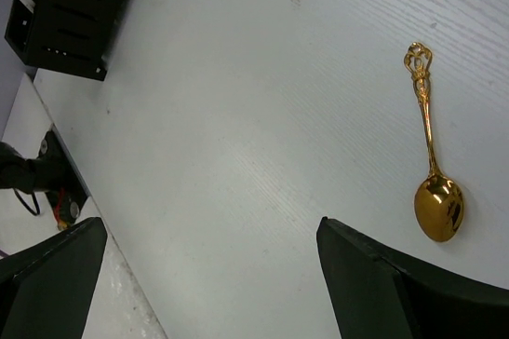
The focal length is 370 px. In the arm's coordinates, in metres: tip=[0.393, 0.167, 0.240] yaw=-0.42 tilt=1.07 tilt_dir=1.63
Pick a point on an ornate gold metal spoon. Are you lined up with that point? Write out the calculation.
Ornate gold metal spoon: pixel (438, 196)
Where the gripper would land, going straight down: (380, 204)
Offset right in the picture: about 0.048 m
Offset up in the picture: about 0.008 m
Picture right, in the arm's axes = (cos(yaw), sin(yaw)) = (cos(-0.42), sin(-0.42)) = (0.913, -0.408)
Picture up, in the arm's axes = (-sin(yaw), cos(yaw)) = (0.408, 0.913)
Move = offset right * picture right + offset up * picture up = 0.048 * (0.913, -0.408) + 0.008 * (0.408, 0.913) = (0.047, -0.012) m
New position = tip + move = (0.393, 0.167) + (0.047, -0.012) = (0.440, 0.155) m
Distance to move = sqrt(0.047^2 + (-0.012)^2) = 0.049 m
Lined up (within 0.02 m)? 0.049 >= 0.02, so no
